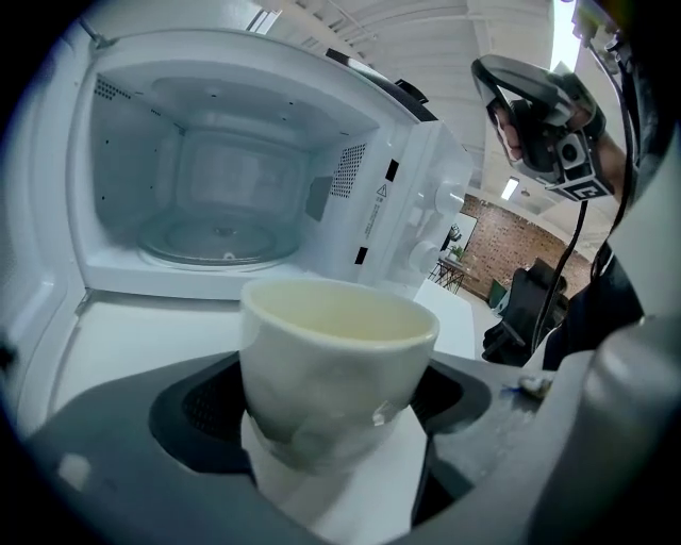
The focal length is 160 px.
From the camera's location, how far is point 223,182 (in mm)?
273

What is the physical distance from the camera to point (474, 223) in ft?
9.83

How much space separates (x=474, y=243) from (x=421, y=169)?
491.2cm

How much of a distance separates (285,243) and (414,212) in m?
0.20

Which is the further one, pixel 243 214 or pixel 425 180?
pixel 243 214

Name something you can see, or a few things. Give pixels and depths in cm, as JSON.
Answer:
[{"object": "cup", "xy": [334, 366], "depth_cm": 5.4}]

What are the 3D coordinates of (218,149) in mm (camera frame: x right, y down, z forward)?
(-262, -252, 236)

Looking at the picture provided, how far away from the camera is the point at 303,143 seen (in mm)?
276

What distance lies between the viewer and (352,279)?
8.23 inches

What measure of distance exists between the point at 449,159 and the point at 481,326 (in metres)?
3.32

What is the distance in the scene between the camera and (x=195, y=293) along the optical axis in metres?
0.13

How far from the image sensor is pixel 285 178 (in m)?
0.33

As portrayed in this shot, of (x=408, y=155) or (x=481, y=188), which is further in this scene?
(x=481, y=188)

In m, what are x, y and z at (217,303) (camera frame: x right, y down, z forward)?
(-0.140, 0.038, 0.149)

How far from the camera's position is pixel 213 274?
13.2 centimetres

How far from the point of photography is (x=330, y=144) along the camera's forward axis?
236 millimetres

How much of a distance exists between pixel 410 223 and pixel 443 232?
0.07 metres

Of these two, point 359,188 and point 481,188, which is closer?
point 359,188
